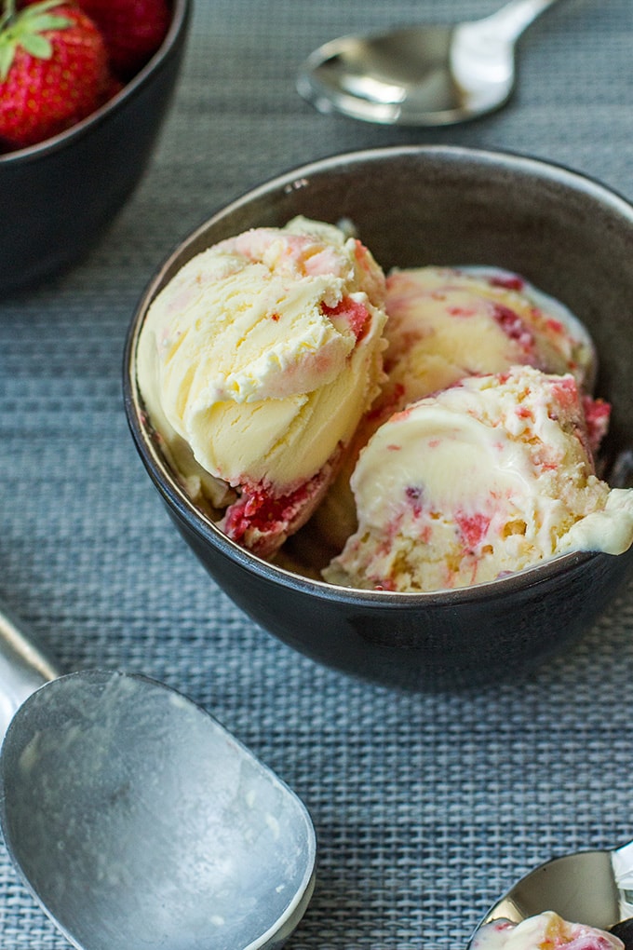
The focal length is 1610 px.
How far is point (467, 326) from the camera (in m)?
0.349
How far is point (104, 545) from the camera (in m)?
0.384
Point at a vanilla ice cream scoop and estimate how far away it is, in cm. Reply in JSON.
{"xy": [262, 372], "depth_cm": 31.0}
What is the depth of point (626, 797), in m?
0.334
